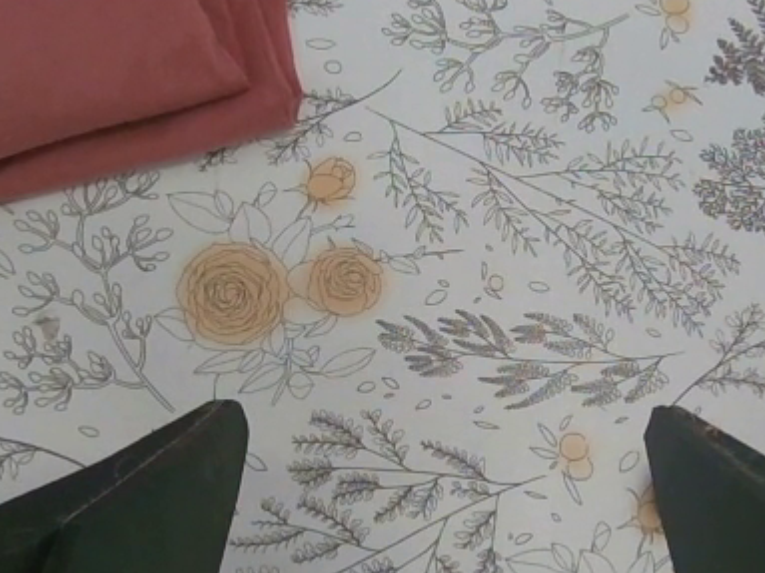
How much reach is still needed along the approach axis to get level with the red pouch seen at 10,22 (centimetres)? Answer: It's 16.7 centimeters.
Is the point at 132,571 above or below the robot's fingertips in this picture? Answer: In the picture, the point at 132,571 is below the robot's fingertips.
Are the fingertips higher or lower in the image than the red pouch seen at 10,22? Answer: In the image, the fingertips appear lower than the red pouch seen at 10,22.
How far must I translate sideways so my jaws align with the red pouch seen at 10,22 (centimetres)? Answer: My estimate is 15.0 centimeters to the left.
